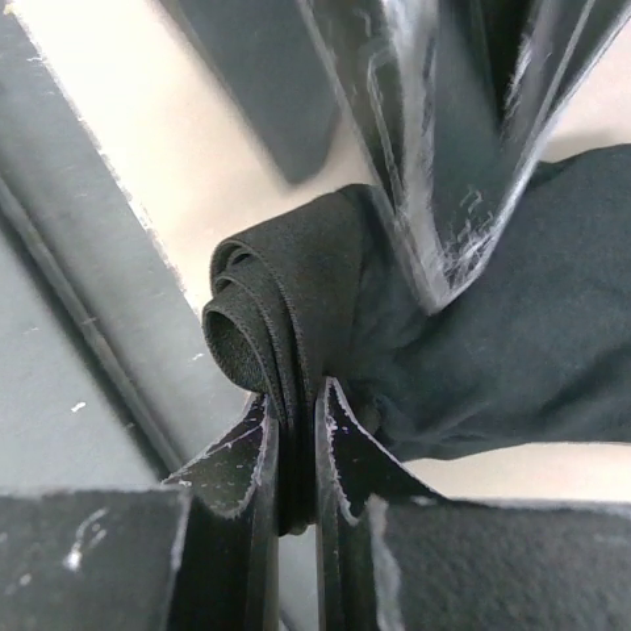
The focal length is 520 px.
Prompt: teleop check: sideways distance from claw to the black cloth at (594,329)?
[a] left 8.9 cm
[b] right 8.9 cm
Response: [b]

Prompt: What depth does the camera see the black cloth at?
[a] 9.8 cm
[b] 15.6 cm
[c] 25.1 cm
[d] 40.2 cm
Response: [b]

